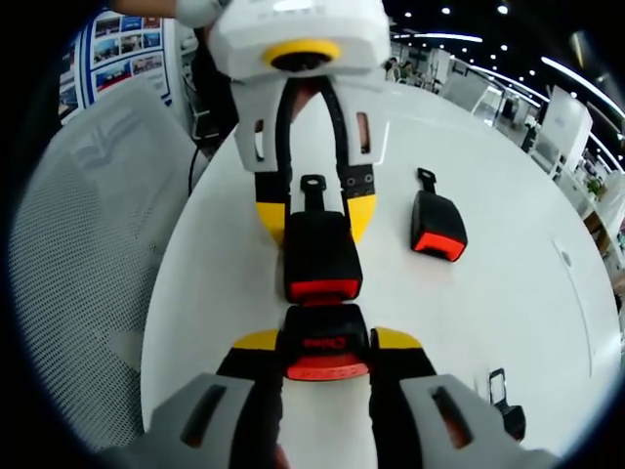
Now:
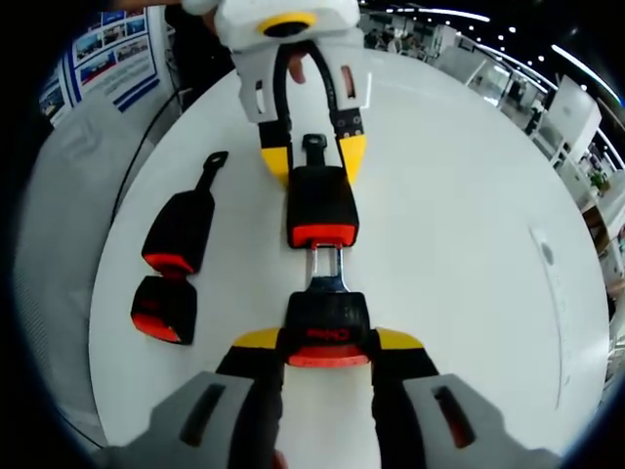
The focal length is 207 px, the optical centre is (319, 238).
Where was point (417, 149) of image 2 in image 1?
[469, 181]
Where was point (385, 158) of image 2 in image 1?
[454, 189]
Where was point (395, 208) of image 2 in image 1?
[476, 231]
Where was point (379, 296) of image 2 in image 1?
[487, 297]
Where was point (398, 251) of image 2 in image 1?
[488, 263]
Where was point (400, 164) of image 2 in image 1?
[465, 195]
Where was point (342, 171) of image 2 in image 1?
moved
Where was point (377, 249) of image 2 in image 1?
[477, 263]
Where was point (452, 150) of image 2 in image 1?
[490, 181]
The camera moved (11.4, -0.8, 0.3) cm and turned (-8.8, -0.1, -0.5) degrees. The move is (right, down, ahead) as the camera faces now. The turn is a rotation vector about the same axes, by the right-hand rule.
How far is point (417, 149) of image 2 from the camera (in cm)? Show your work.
Same point in image 1: (469, 181)
Lens distortion: too large to triangulate
Depth ≈ 24.4 cm
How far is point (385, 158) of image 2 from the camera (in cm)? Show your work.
Same point in image 1: (454, 189)
Lens distortion: too large to triangulate
Depth ≈ 22.6 cm
